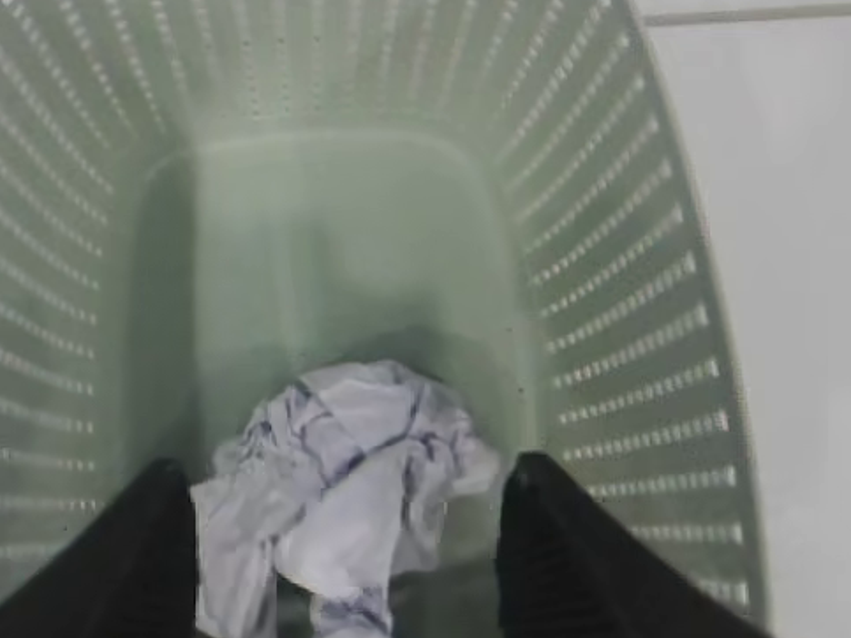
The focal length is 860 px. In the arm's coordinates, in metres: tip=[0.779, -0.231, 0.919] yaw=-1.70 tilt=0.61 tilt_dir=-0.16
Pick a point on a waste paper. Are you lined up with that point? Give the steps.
Waste paper: pixel (332, 519)
Spot straight below the gripper: (328, 473)
Error right in the picture ≈ 0.001 m
Error up in the picture ≈ -0.011 m
Picture right, in the arm's axes = (cos(yaw), sin(yaw)) = (cos(-1.70), sin(-1.70)) = (-0.129, -0.992)
Picture up, in the arm's axes = (-sin(yaw), cos(yaw)) = (0.992, -0.129)
Move = error right × picture right + error up × picture up = 0.001 × (-0.129, -0.992) + (-0.011) × (0.992, -0.129) = (-0.011, 0.000) m
Goal = tip + move = (0.779, -0.231) + (-0.011, 0.000) = (0.768, -0.231) m
Distance to move = √((-0.011)² + 0.000²) = 0.011 m
Lined up (within 0.02 m)? 0.011 < 0.02, so yes
